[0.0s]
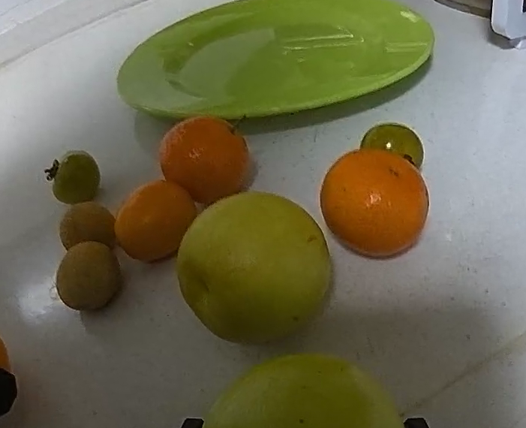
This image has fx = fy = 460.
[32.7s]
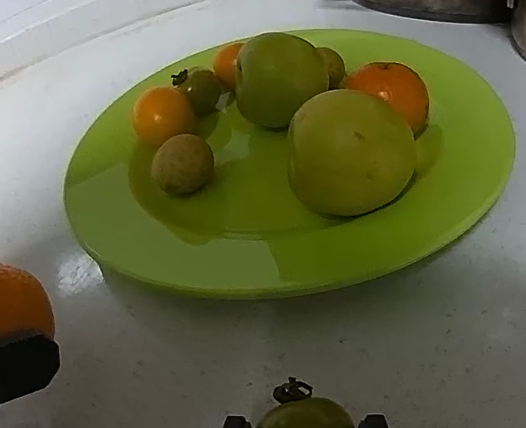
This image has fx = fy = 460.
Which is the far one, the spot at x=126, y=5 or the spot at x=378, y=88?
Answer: Probably the spot at x=126, y=5.
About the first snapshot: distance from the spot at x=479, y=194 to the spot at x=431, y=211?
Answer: Roughly 2.7 centimeters.
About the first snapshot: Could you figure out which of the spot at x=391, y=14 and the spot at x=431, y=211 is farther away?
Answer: That's the spot at x=391, y=14.
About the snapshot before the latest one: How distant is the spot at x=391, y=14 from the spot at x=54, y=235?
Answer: Estimated: 28.4 centimeters.
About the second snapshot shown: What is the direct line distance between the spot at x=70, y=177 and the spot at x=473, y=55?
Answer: Close to 27.1 centimeters.
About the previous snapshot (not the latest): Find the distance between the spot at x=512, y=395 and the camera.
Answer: Maybe 12.7 centimeters.
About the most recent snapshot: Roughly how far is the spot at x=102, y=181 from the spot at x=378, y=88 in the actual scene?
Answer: I'd say 13.7 centimeters.
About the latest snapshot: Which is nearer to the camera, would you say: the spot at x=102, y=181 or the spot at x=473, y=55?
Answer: The spot at x=102, y=181 is nearer the lens.
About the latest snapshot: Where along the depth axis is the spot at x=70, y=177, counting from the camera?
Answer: About 22.4 centimeters.
